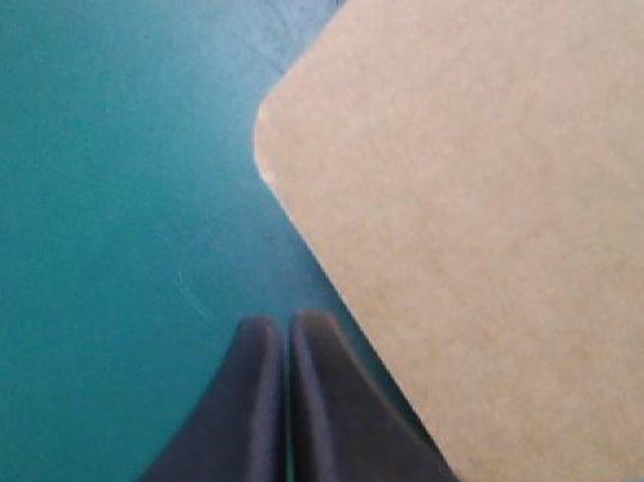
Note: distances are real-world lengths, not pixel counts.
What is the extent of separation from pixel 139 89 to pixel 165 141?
2.1cm

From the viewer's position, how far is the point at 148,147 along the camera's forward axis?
0.868 ft

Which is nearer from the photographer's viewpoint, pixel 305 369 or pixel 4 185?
pixel 305 369

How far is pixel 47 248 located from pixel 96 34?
3.01 inches

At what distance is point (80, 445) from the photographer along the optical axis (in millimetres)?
252

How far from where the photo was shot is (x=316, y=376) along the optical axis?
0.320ft

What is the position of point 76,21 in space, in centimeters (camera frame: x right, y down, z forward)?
(-8.7, -7.8, 27.4)

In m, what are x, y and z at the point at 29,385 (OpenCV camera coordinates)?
(-0.093, 0.046, 0.257)

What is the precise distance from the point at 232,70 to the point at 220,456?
7.97 inches

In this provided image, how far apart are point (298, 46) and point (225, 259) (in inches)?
3.00

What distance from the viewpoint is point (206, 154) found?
0.263 m

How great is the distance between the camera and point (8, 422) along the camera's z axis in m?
0.256

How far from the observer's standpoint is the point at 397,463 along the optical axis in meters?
0.080

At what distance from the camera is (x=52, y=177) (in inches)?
10.47

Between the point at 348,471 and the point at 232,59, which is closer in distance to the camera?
the point at 348,471

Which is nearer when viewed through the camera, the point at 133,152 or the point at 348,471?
the point at 348,471

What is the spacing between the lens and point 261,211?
258 mm

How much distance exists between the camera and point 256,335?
0.108 metres

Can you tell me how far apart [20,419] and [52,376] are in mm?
16

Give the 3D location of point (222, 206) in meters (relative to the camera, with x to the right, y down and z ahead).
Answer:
(-0.032, -0.011, 0.259)
